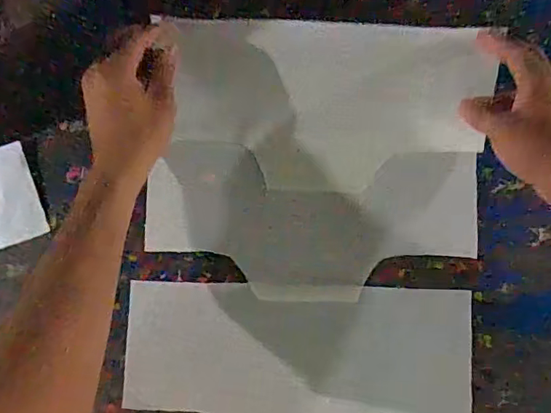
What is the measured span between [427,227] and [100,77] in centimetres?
33.2

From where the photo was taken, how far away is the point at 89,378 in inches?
16.01

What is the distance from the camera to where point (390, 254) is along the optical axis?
19.51 inches

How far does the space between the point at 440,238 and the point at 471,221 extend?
0.035 meters

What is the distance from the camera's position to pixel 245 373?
0.502 metres

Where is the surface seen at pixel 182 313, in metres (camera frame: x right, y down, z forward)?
(-0.091, 0.105, 0.509)

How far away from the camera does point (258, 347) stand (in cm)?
50.6

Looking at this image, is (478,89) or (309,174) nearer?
(478,89)

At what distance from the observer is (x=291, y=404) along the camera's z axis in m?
0.493

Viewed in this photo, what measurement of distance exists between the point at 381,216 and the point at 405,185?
0.127 feet

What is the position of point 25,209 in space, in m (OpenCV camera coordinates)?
(-0.261, 0.003, 0.551)

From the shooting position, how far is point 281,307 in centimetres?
50.9

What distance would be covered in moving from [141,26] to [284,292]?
0.932ft

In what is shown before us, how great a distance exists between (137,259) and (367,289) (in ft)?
0.752

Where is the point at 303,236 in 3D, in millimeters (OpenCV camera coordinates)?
(29, 31, 517)

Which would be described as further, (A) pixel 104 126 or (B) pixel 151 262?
(B) pixel 151 262

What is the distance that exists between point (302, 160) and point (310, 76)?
83 mm

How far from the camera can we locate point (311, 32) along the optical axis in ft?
1.634

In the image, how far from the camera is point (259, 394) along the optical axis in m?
0.497

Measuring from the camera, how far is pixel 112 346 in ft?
1.662
